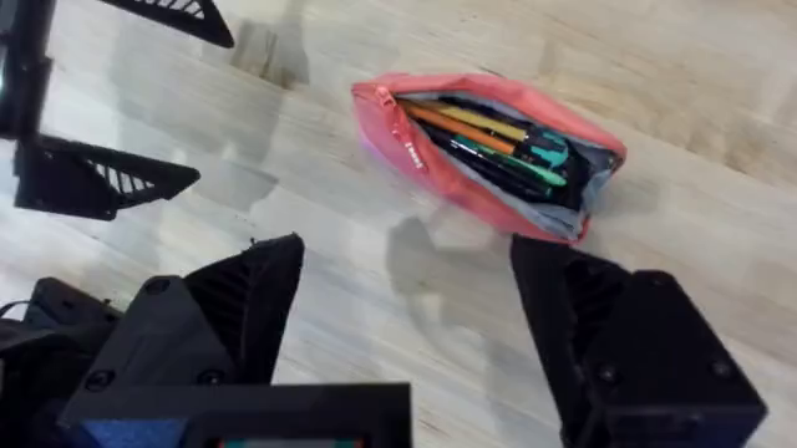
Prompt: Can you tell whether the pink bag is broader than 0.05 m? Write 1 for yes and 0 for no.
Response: 1

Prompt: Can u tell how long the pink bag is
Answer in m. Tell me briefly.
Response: 0.208 m end to end.

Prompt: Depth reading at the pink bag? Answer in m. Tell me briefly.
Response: Roughly 0.391 m.

